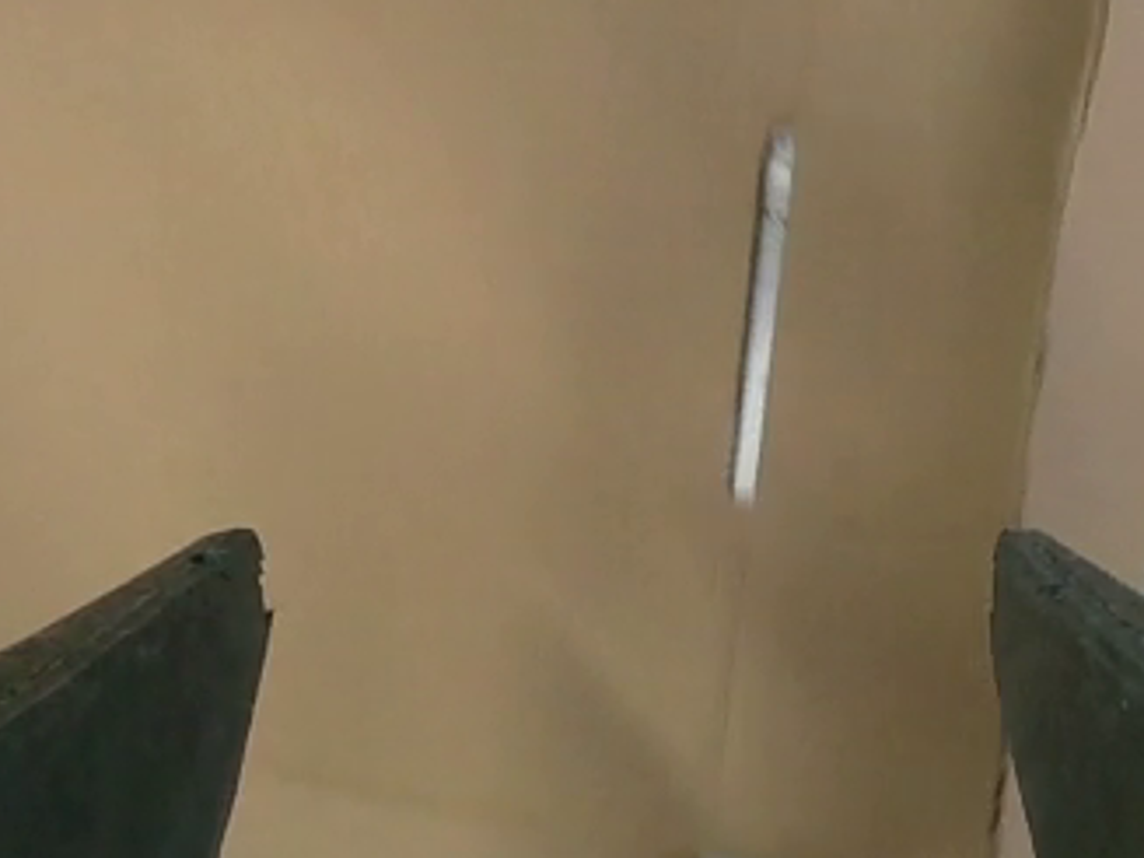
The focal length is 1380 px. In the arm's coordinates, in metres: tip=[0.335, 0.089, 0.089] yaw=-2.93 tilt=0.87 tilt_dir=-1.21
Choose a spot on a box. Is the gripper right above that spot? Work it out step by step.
Box: pixel (194, 22)
Going straight down, the gripper lands at: (724, 499)
Error right in the picture ≈ -0.094 m
Error up in the picture ≈ 0.084 m
Picture right, in the arm's axes = (cos(yaw), sin(yaw)) = (cos(-2.93), sin(-2.93)) = (-0.978, -0.210)
Picture up, in the arm's axes = (-sin(yaw), cos(yaw)) = (0.210, -0.978)
Move = error right × picture right + error up × picture up = -0.094 × (-0.978, -0.210) + 0.084 × (0.210, -0.978) = (0.110, -0.062) m
New position = tip + move = (0.335, 0.089) + (0.110, -0.062) = (0.445, 0.027) m
Length of the move = √(0.110² + (-0.062)²) = 0.126 m
Lined up (within 0.02 m)? 0.126 ≥ 0.02, so no
